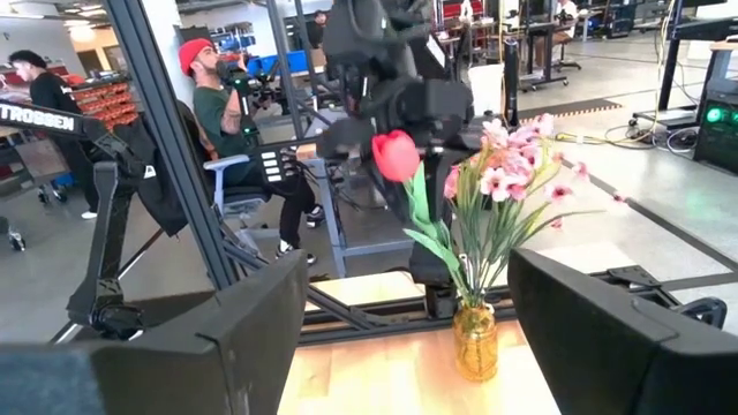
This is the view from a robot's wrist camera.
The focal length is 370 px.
Operator: Find the distance between point <394, 104> and the camera.
Robot: Depth: 15 in.
Operator: Find the distance between the red rosebud near <397, 155> and the camera.
Robot: Depth: 14 in.
Operator: Find the distance between point <334, 391> and the camera.
Robot: Depth: 24 in.
Operator: Find the distance between point <158, 390> and the camera.
Robot: Depth: 2 in.
Operator: Find the distance between point <239, 288> and the camera.
Robot: Depth: 3 in.
Operator: Find the distance between point <258, 362> and the camera.
Robot: Depth: 3 in.
Operator: Please identify which of point <622, 217> and point <641, 316> is nearest the camera.
Robot: Point <641, 316> is nearer the lens.
